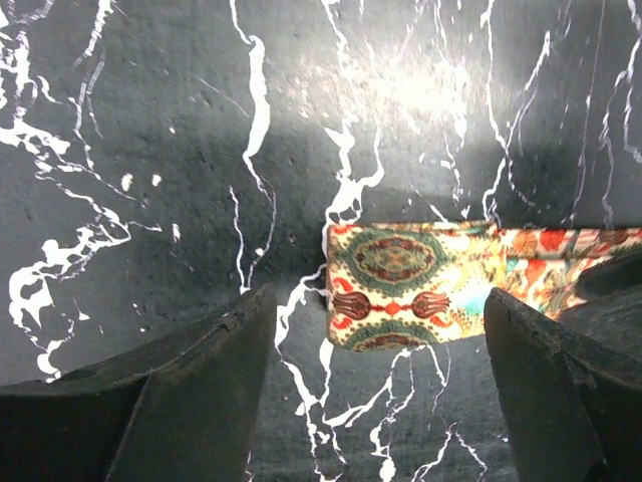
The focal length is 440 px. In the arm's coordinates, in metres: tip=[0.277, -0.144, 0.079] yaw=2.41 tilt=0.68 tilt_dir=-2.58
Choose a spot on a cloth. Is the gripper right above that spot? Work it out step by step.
Cloth: at (415, 273)
Going straight down, the gripper lands at: (366, 276)
Offset right in the picture ≈ 0.020 m
Offset up in the picture ≈ 0.000 m
Picture right, in the arm's axes = (cos(yaw), sin(yaw)) = (cos(2.41), sin(2.41)) = (-0.744, 0.668)
Picture up, in the arm's axes = (-sin(yaw), cos(yaw)) = (-0.668, -0.744)
Move = offset right · picture right + offset up · picture up = 0.020 · (-0.744, 0.668) + 0.000 · (-0.668, -0.744) = (-0.015, 0.013) m
Goal = tip + move = (0.277, -0.144) + (-0.015, 0.013) = (0.262, -0.131) m
Distance to move = √((-0.015)² + 0.013²) = 0.01985 m
Lined up (within 0.02 m)? 0.01985 < 0.02, so yes
